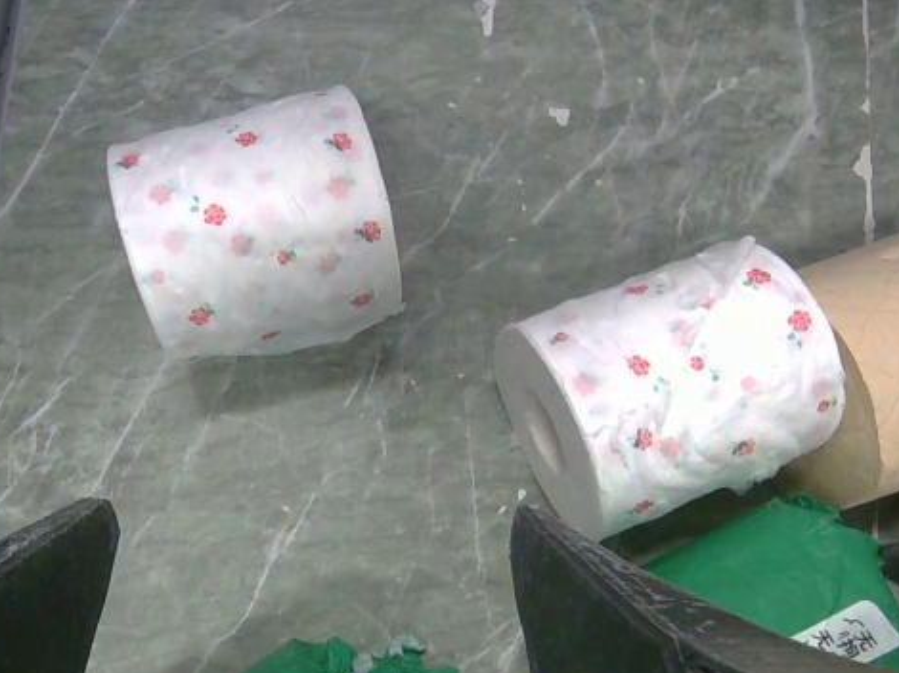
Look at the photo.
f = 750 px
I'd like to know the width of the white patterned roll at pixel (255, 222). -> ~0.112 meters
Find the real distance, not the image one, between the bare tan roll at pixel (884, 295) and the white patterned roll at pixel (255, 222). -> ~0.271 meters
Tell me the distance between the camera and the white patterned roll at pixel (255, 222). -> ~0.317 meters
